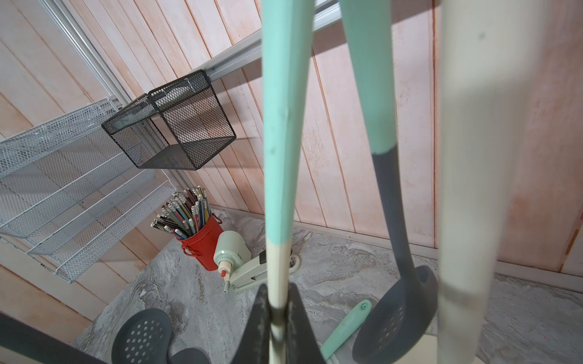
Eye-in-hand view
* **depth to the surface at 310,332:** 7 centimetres
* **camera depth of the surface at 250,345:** 6 centimetres
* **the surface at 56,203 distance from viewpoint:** 52 centimetres
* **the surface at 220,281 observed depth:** 49 centimetres
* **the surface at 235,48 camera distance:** 32 centimetres
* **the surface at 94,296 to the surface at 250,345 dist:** 84 centimetres
